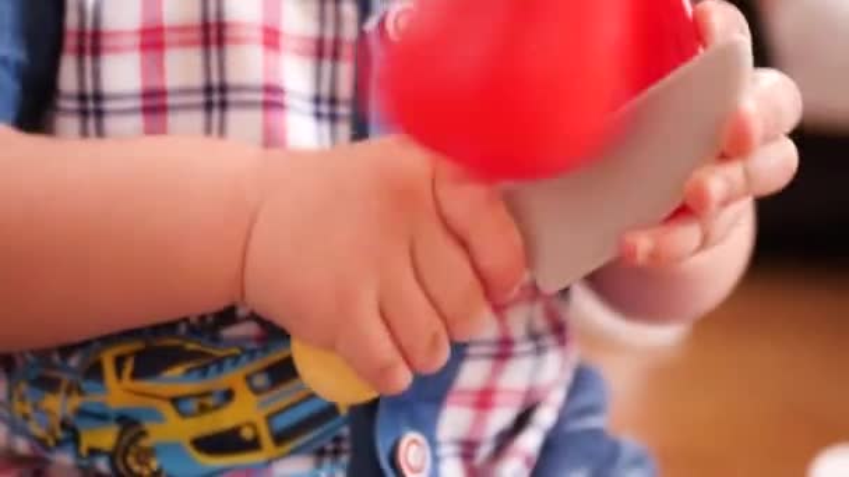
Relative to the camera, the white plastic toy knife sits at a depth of 45.1cm.
